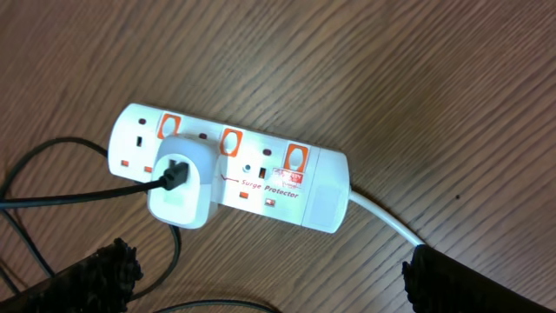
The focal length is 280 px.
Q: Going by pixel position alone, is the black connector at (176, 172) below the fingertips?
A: no
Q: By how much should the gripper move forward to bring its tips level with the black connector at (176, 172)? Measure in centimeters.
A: 9.1 centimeters
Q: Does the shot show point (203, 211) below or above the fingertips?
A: above
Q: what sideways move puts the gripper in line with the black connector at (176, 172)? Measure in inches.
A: 2.6 inches left
